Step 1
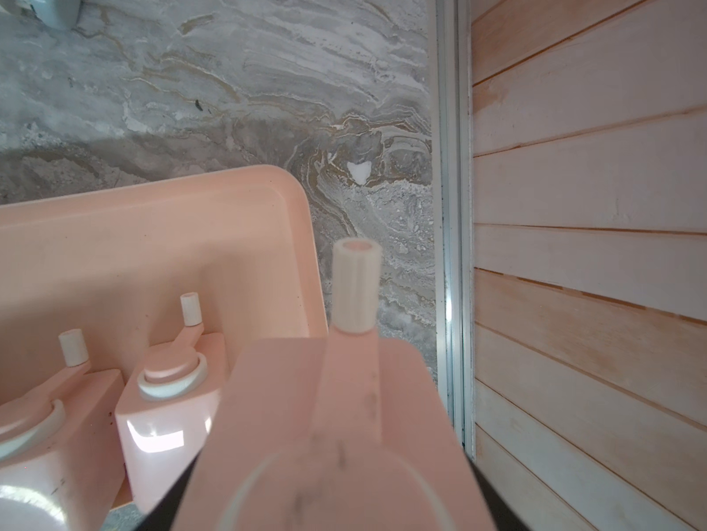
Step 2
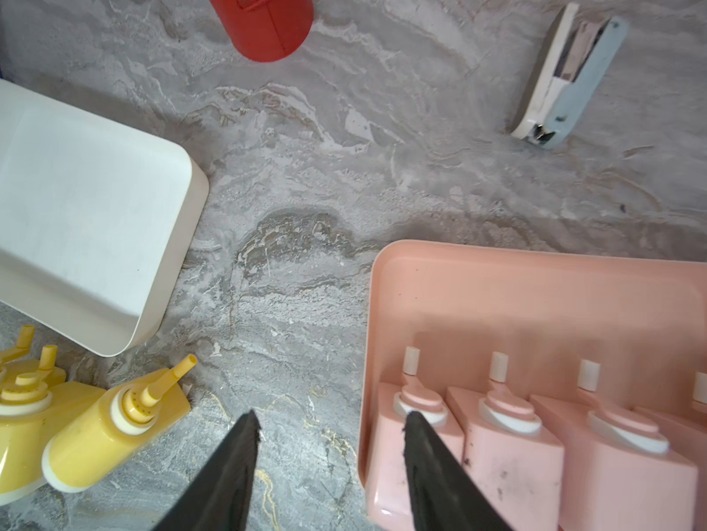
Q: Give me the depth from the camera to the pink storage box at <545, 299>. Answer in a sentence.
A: The distance from the camera to the pink storage box at <545, 299> is 263mm.
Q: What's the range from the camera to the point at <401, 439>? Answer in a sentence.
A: The point at <401, 439> lies at roughly 187mm from the camera.
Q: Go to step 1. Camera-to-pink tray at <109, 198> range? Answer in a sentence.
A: The pink tray at <109, 198> sits 167mm from the camera.
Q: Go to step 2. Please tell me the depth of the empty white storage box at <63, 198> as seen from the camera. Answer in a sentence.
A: In camera coordinates, the empty white storage box at <63, 198> has a depth of 300mm.
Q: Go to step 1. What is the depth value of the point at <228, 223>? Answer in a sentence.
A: The point at <228, 223> has a depth from the camera of 217mm.
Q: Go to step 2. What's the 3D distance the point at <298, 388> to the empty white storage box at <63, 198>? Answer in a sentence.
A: The point at <298, 388> and the empty white storage box at <63, 198> are 317mm apart.
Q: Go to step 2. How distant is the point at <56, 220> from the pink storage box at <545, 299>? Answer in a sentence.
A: Going straight from the pink storage box at <545, 299> to the point at <56, 220> covers 491mm.
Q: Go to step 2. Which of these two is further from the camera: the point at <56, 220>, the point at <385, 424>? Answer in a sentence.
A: Of the point at <56, 220> and the point at <385, 424>, the one farther from the camera is the point at <56, 220>.
